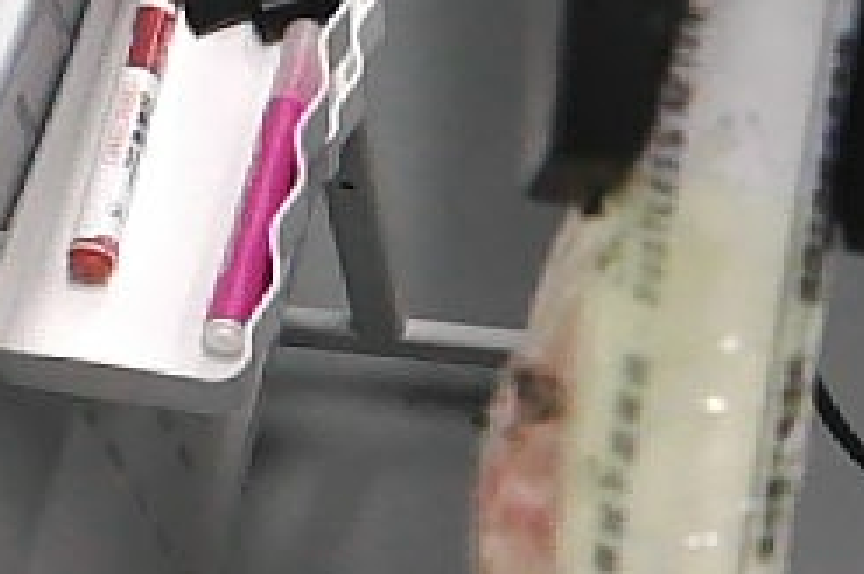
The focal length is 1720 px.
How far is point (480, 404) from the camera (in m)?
1.285
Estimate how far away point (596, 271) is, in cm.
9.8
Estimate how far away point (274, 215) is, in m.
0.572
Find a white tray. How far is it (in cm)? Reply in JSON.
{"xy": [124, 344], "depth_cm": 55.0}
